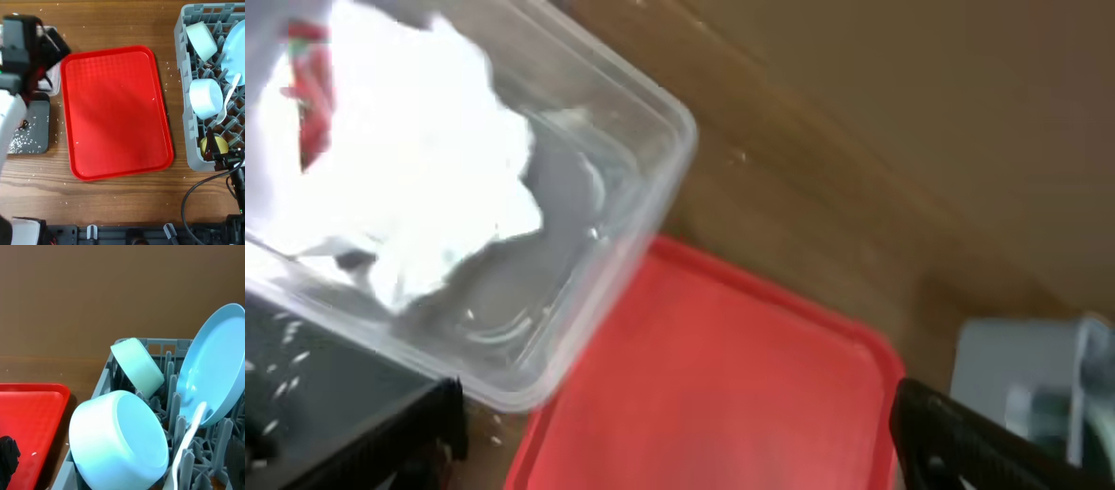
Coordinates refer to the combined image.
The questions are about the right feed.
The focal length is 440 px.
Gripper tips nearest to the red-and-white wrapper near (303, 84) or the white napkin near (421, 156)? Answer: the white napkin
Distance between end-effector fingertips and the tub near (633, 176) in mm? Answer: 255 mm
